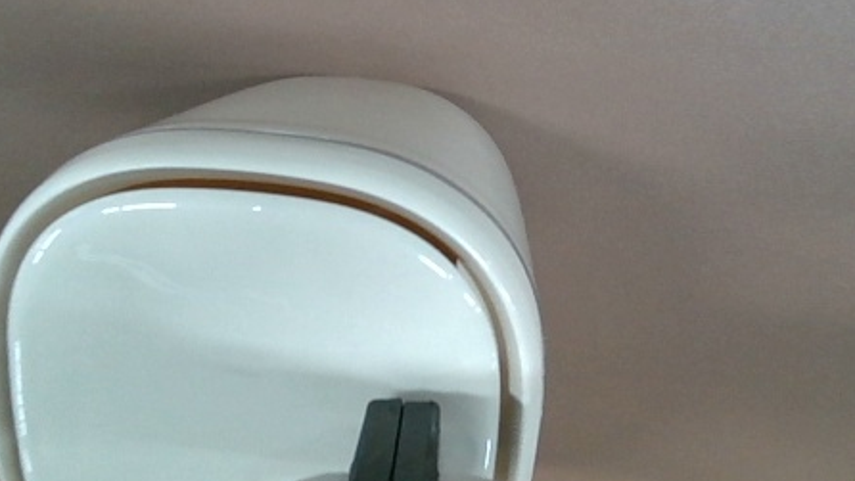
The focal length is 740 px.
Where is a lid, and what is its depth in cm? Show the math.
Pixel: (204, 336)
Endpoints: (9, 392), (486, 303)
Apparent span = √((486 − 9)² + (392 − 303)²) = 485 px
True span ≈ 10.4 cm
Depth = focal length × true span ÷ apparent span = 740 × 10.4 ÷ 485 = 15.9 cm
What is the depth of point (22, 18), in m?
0.27
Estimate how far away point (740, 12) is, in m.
0.26
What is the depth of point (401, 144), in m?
0.18
